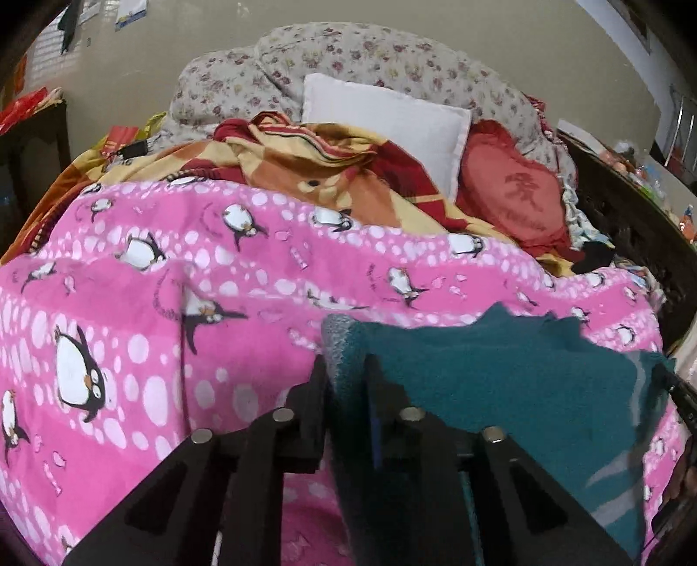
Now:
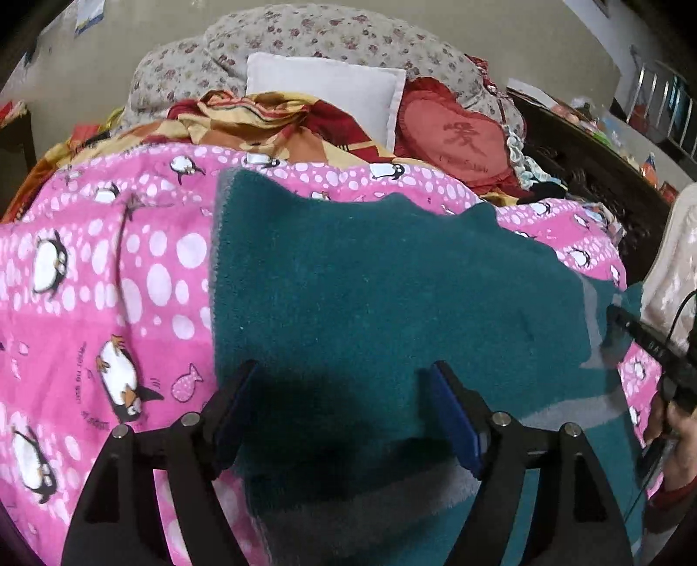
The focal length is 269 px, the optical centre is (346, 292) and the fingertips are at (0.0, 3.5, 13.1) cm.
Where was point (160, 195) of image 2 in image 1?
[216, 270]
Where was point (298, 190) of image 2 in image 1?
[375, 264]
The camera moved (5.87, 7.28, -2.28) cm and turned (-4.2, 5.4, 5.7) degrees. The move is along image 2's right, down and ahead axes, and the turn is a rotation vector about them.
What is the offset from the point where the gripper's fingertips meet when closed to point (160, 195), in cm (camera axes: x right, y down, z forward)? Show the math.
Match in image 1: (216, 270)
Lens distortion: too large to triangulate
Estimated depth ≈ 19.8 cm
Right of the camera ≈ -17.6 cm
Down from the camera ≈ -9.2 cm
Offset = (right, down, depth) - fingertips = (-17.6, -9.2, 19.8) - (0.0, 3.5, 13.1) = (-17.6, -12.7, 6.7) cm
Would closing now pinch that exact spot? no
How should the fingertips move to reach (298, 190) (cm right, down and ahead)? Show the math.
Match in image 1: (375, 264)
Lens distortion: too large to triangulate
Estimated depth ≈ 31.2 cm
Right of the camera ≈ -5.9 cm
Down from the camera ≈ -12.6 cm
Offset = (right, down, depth) - fingertips = (-5.9, -12.6, 31.2) - (0.0, 3.5, 13.1) = (-5.9, -16.1, 18.1) cm
Would closing now pinch that exact spot? no
